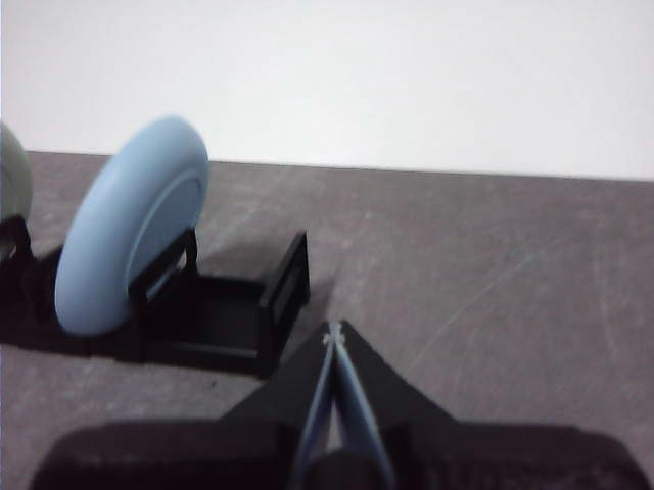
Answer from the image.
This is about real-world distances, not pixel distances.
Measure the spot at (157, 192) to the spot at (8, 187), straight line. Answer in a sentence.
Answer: The spot at (8, 187) lies at a distance from the spot at (157, 192) of about 22.6 centimeters.
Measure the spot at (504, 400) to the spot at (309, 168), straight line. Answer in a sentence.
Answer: The spot at (309, 168) lies at a distance from the spot at (504, 400) of about 54.6 centimeters.
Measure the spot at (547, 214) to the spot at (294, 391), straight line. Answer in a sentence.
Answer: The spot at (294, 391) lies at a distance from the spot at (547, 214) of about 62.3 centimeters.
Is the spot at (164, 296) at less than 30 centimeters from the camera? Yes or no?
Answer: no
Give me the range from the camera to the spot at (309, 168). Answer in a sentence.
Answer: From the lens, the spot at (309, 168) is about 80.4 centimeters away.
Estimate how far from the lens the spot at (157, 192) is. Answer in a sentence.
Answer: The distance between the lens and the spot at (157, 192) is 33.5 centimeters.
